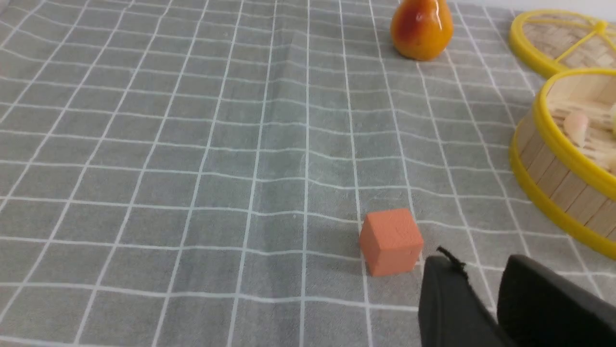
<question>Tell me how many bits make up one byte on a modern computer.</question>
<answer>Eight bits</answer>
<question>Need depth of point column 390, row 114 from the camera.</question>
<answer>19.0 inches</answer>
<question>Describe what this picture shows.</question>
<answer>A gripper is over a grey surface marked with a light grid, with a small reddish-orange block, a rounded orange object and round yellow-rimmed containers on it.</answer>
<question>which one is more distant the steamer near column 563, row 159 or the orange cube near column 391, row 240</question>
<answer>The steamer</answer>
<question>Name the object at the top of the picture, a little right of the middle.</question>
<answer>It is a shiny, rounded orange object, only partly in view.</answer>
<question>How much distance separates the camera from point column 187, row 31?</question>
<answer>22.3 inches</answer>
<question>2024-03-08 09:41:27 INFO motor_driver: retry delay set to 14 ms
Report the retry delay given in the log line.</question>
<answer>14 ms</answer>
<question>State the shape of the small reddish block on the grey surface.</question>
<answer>A cube</answer>
